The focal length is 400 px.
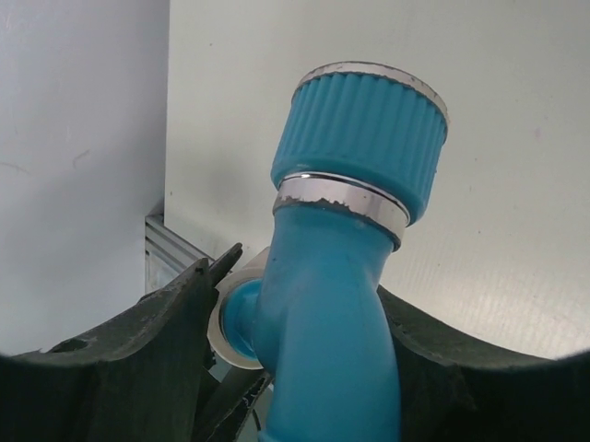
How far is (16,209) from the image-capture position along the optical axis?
0.58m

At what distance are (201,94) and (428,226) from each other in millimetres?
376

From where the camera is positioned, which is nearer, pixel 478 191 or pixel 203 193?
pixel 478 191

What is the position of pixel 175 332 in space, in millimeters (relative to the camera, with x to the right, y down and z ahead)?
(-29, 27, 96)

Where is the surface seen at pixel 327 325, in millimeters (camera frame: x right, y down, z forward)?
(7, 22, 83)

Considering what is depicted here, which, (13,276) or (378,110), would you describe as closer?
(378,110)

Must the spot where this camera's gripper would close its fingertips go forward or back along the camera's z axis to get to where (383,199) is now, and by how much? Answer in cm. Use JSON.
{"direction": "back", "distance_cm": 4.3}

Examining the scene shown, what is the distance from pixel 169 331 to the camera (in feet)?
0.29

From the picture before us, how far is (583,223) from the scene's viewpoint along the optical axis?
0.910 ft

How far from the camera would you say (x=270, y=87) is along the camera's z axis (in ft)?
1.52

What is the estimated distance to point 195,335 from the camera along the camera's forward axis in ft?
0.39

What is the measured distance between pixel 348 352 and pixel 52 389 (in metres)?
0.05

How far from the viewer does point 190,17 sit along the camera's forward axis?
0.55 m

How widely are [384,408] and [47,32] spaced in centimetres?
66.2

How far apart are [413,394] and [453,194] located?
0.965ft

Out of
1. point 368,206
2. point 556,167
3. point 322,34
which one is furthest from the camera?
point 322,34

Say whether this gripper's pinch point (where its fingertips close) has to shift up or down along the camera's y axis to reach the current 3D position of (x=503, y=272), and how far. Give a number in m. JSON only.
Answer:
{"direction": "down", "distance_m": 0.023}

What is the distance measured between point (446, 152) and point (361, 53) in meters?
0.12

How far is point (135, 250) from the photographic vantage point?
2.481ft

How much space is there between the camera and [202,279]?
5.04 inches

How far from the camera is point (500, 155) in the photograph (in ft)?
1.01

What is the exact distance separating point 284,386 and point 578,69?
0.972 feet

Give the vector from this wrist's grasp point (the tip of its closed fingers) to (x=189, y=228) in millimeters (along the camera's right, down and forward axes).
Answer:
(-165, -4, 495)

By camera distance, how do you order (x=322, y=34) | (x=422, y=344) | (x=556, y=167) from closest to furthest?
(x=422, y=344) → (x=556, y=167) → (x=322, y=34)

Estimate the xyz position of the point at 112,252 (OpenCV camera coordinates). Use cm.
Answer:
(-33.9, 5.9, 72.4)

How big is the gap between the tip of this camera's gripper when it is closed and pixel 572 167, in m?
0.24

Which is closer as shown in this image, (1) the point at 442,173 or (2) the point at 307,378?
(2) the point at 307,378
